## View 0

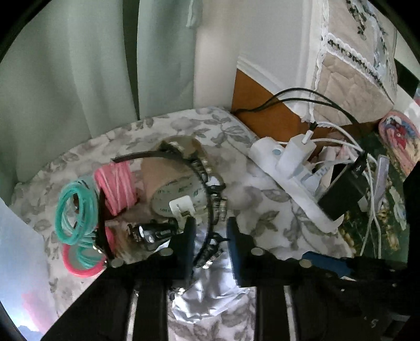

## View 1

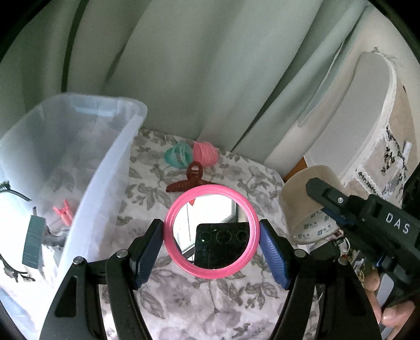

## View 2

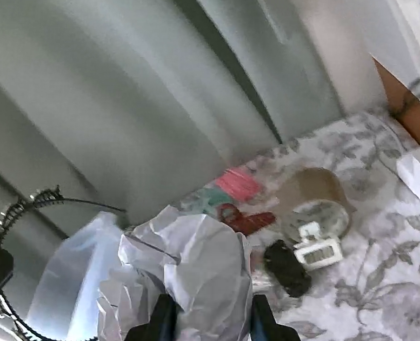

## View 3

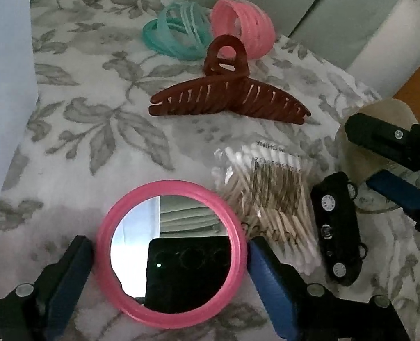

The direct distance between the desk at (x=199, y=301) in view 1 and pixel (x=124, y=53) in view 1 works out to 498 millimetres.
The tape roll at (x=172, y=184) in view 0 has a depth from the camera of 142 millimetres.
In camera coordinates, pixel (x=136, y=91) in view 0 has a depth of 247 millimetres.
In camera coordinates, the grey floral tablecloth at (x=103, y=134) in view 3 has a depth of 144 millimetres.
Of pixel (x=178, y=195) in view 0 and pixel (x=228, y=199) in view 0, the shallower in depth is pixel (x=178, y=195) in view 0.
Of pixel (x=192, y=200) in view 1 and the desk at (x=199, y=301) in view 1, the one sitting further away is the desk at (x=199, y=301) in view 1.
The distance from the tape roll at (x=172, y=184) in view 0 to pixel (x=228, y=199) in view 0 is 94 millimetres.
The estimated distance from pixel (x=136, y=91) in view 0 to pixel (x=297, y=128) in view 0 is 286 millimetres.
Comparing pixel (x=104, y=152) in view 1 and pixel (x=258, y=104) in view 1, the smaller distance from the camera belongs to pixel (x=104, y=152) in view 1.
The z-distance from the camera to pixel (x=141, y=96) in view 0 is 260 millimetres.
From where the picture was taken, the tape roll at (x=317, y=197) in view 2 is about 286 millimetres away.
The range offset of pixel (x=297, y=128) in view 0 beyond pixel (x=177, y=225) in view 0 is 80 millimetres.
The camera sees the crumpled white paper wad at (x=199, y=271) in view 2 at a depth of 104 millimetres.
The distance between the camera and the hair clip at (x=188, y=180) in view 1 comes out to 318 millimetres.
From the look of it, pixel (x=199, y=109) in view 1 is 369 millimetres from the camera.
